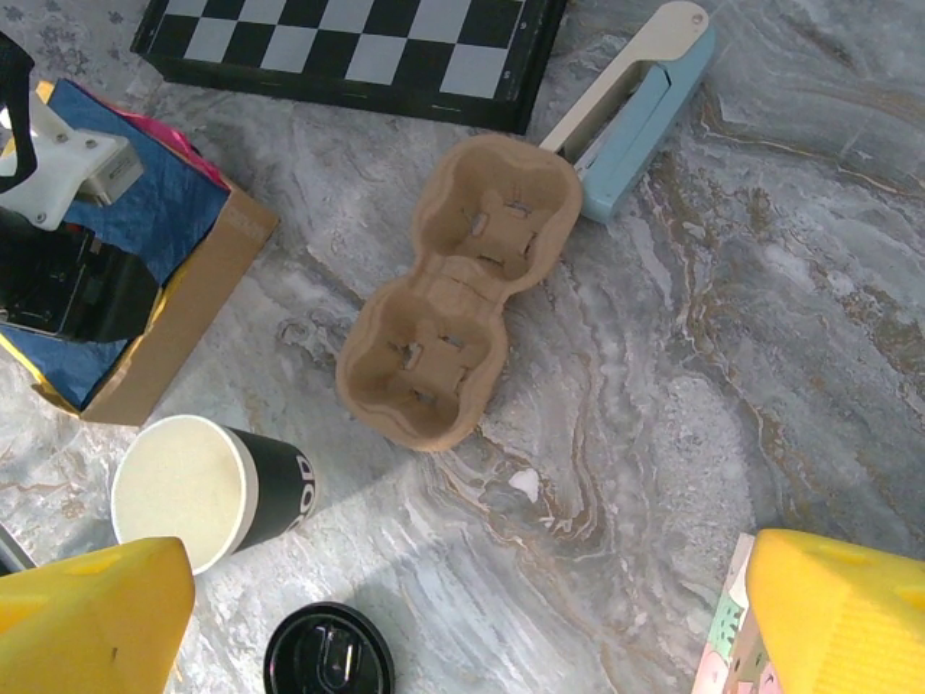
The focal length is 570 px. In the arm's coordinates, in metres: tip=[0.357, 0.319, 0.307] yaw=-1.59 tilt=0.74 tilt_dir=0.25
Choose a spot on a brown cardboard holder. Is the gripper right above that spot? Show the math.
Brown cardboard holder: pixel (422, 357)
Spot straight below the gripper: (575, 517)
Gap right in the image ≈ -0.100 m
Gap up in the image ≈ 0.111 m
Image right, in the arm's axes = (cos(yaw), sin(yaw)) = (cos(-1.59), sin(-1.59)) = (-0.019, -1.000)
Image up, in the arm's axes = (-sin(yaw), cos(yaw)) = (1.000, -0.019)
Move = gap right · image right + gap up · image up = -0.100 · (-0.019, -1.000) + 0.111 · (1.000, -0.019) = (0.113, 0.098) m
New position = tip + move = (0.357, 0.319) + (0.113, 0.098) = (0.470, 0.417) m
Length of the move = √(0.113² + 0.098²) = 0.150 m
Lined up (within 0.02 m)? 0.150 ≥ 0.02, so no
